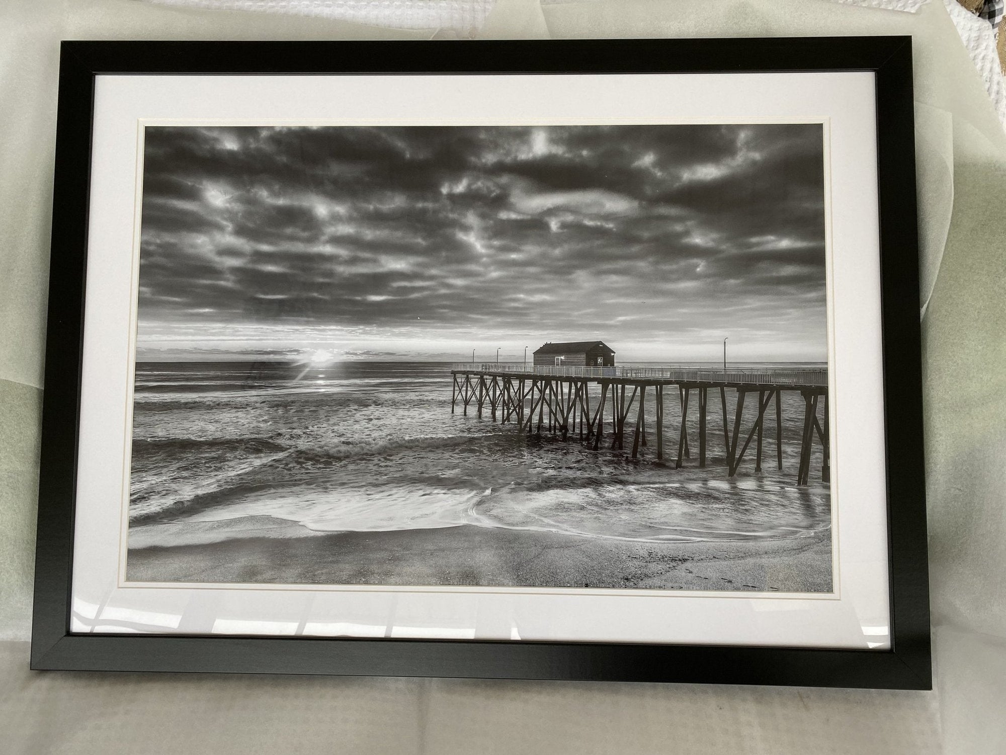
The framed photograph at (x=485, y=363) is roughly 29.6 in across.
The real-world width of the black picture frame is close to 29.3 in.
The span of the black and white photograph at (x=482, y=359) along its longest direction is 23.3 in.
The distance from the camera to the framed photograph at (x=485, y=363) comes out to 21.8 in.
